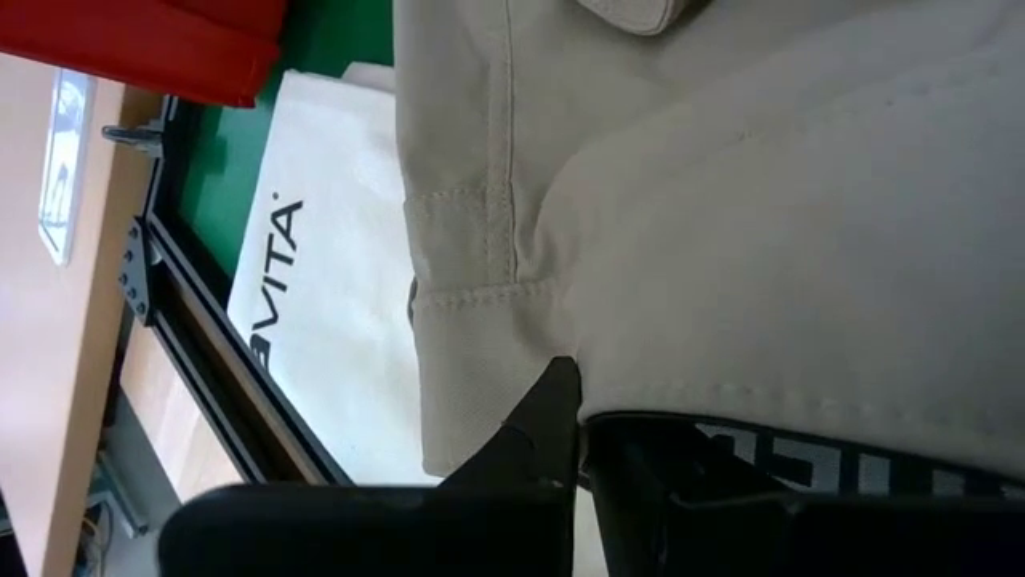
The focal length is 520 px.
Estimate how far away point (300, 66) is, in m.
0.28
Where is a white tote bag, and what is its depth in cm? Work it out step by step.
Location: (313, 347)
Edges: (295, 70), (342, 473)
Apparent size = sqrt((342 - 295)^2 + (473 - 70)^2) = 406 px
True size ≈ 19.2 cm
Distance from the camera = focal length * true size / apparent size = 520 * 19.2 / 406 = 24.6 cm
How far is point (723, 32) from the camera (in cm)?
13.4
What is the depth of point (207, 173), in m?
0.35
